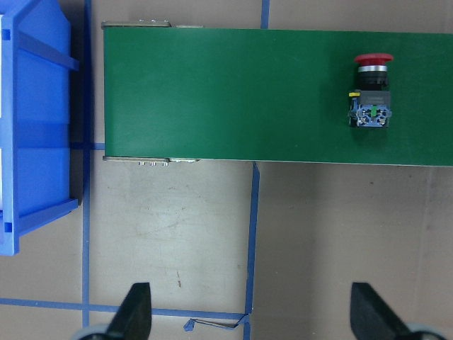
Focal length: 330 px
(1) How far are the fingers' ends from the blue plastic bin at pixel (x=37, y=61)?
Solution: 0.353 meters.
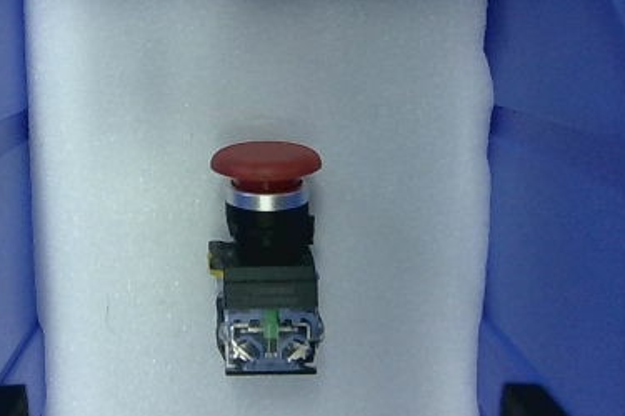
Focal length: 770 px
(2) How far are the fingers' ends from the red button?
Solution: 0.103 meters.
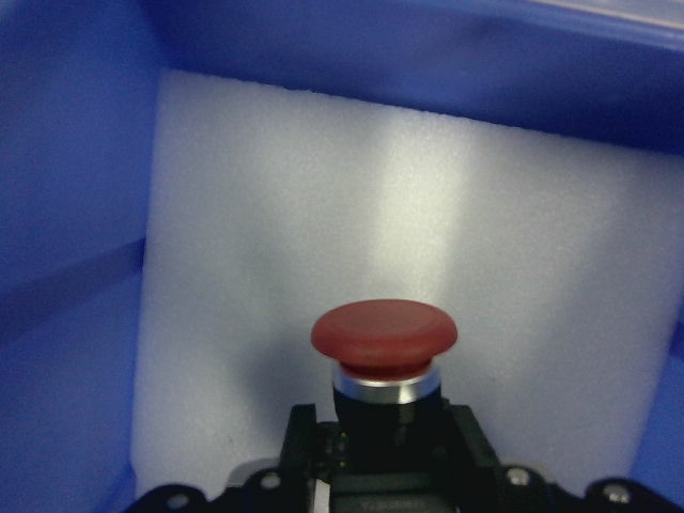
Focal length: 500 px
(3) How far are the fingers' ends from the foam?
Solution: 0.079 meters.
